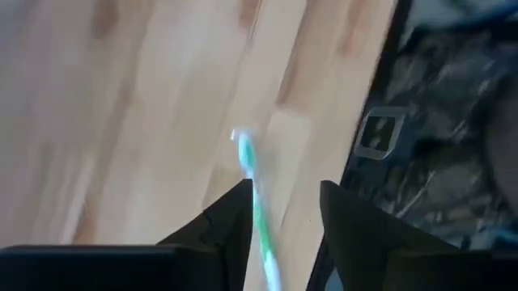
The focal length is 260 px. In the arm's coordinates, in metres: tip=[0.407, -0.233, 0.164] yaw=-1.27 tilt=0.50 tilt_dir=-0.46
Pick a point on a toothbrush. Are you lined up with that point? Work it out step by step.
Toothbrush: at (246, 158)
Spot straight below the gripper: (216, 169)
Error right in the picture ≈ 0.029 m
Error up in the picture ≈ 0.011 m
Picture right, in the arm's axes = (cos(yaw), sin(yaw)) = (cos(-1.27), sin(-1.27)) = (0.296, -0.955)
Picture up, in the arm's axes = (-sin(yaw), cos(yaw)) = (0.955, 0.296)
Move = error right × picture right + error up × picture up = 0.029 × (0.296, -0.955) + 0.011 × (0.955, 0.296) = (0.019, -0.024) m
Target = tip + move = (0.407, -0.233) + (0.019, -0.024) = (0.426, -0.257) m
Length of the move = √(0.019² + (-0.024)²) = 0.031 m
Lined up (within 0.02 m)? 0.031 ≥ 0.02, so no
